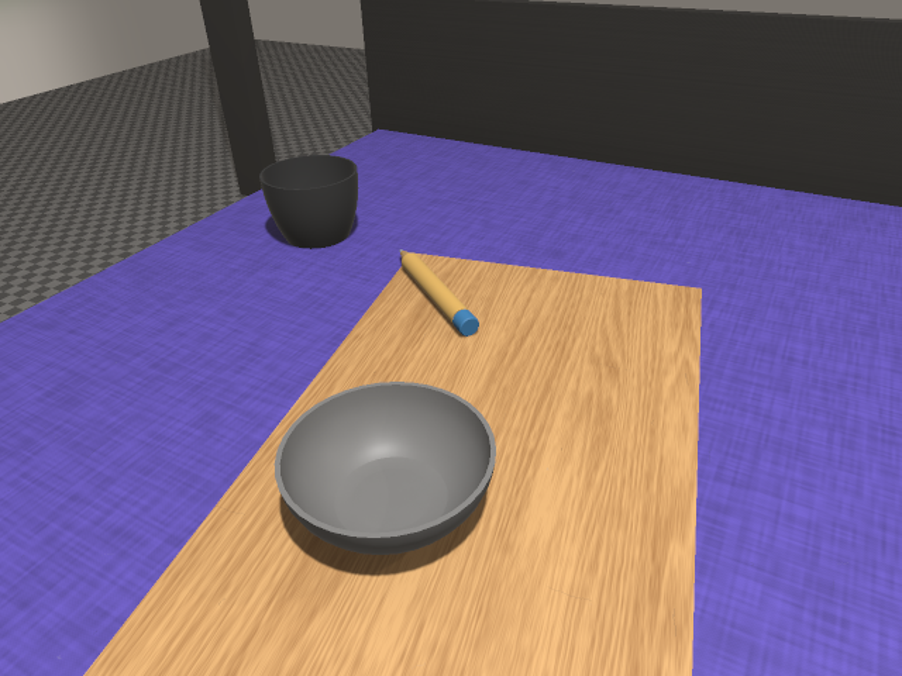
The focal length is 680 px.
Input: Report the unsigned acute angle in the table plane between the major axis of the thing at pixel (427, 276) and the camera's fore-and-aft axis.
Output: 24°
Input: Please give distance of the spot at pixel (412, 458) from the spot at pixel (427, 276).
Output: 8.2 inches
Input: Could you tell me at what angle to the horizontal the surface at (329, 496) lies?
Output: 33°
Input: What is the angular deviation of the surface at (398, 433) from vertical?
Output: 44°
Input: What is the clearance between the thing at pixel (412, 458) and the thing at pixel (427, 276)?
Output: 4.6 inches
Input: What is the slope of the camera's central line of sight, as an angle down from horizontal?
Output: 34°
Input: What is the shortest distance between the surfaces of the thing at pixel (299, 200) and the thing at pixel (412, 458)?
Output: 10.7 inches
